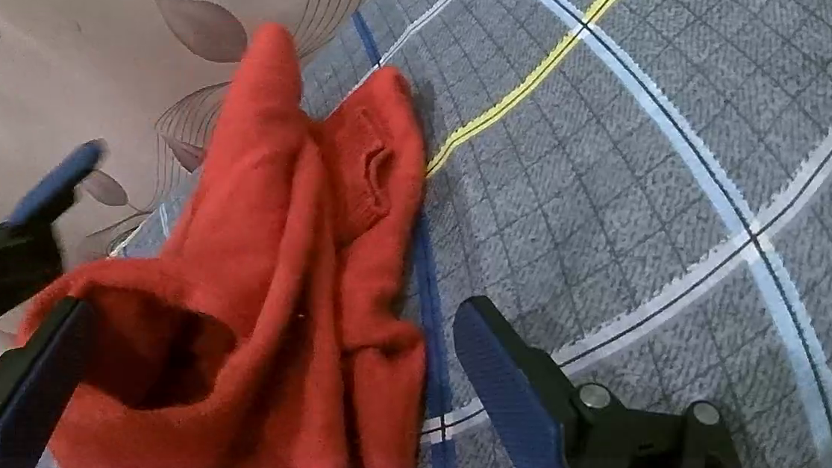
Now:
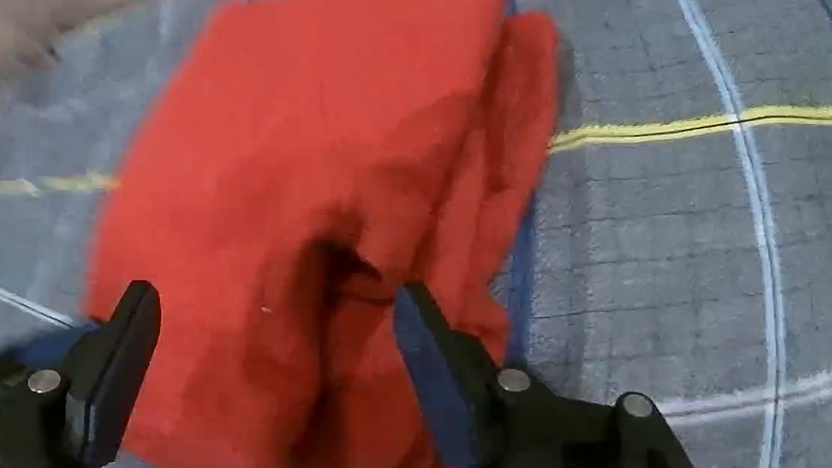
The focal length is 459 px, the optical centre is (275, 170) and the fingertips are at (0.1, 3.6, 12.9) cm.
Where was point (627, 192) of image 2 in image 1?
[498, 164]
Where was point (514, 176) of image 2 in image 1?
[385, 208]
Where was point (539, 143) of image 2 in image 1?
[406, 172]
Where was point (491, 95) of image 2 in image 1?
[345, 152]
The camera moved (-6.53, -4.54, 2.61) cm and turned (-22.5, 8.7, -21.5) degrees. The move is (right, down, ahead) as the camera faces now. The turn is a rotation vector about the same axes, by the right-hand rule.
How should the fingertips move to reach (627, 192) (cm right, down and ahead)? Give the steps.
Match in image 1: (498, 164)
Lens distortion: too large to triangulate
Estimated depth ≈ 13.4 cm
Right of the camera ≈ 13.1 cm
Down from the camera ≈ 0.8 cm
Offset = (right, down, depth) − fingertips = (13.1, 0.8, 13.4) − (0.1, 3.6, 12.9) = (13.0, -2.8, 0.5) cm
Is that point where the fingertips would close? no
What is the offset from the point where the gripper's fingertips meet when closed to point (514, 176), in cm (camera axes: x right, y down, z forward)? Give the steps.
Match in image 1: (385, 208)
Lens distortion: too large to triangulate
Estimated depth ≈ 15.0 cm
Right of the camera ≈ 8.6 cm
Down from the camera ≈ 0.2 cm
Offset = (right, down, depth) − fingertips = (8.6, 0.2, 15.0) − (0.1, 3.6, 12.9) = (8.5, -3.4, 2.1) cm
Is that point where the fingertips would close? no
